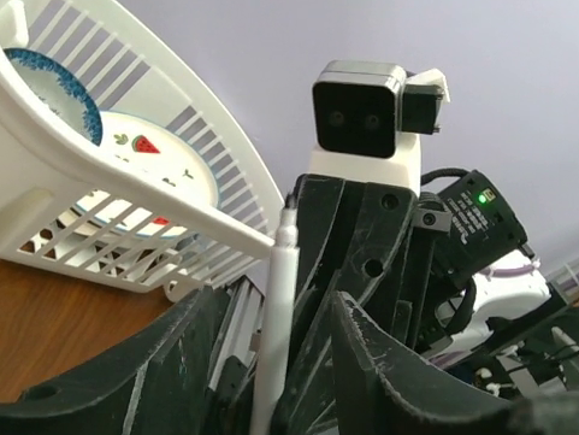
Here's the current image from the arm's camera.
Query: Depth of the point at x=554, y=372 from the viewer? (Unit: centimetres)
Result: Roughly 76.5 centimetres.
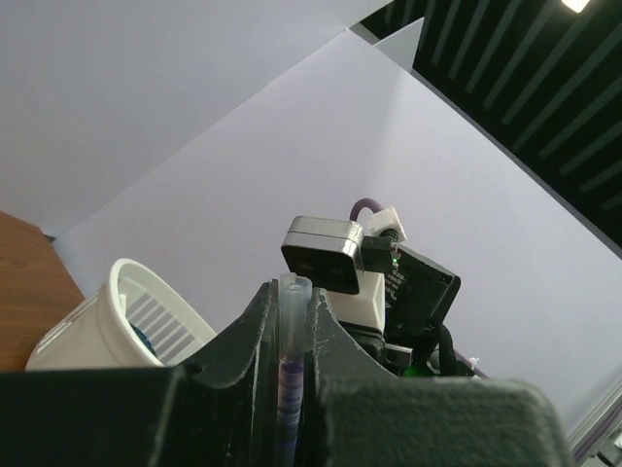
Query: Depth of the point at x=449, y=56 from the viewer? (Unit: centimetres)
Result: Roughly 357.0 centimetres.
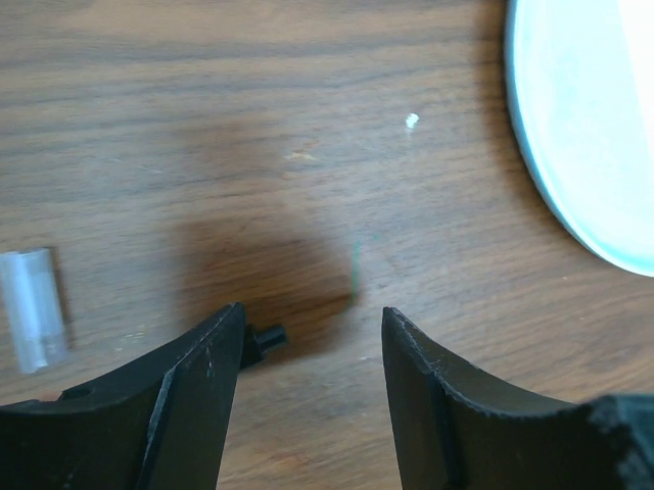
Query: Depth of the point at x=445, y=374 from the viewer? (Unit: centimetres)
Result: Roughly 8.4 centimetres.
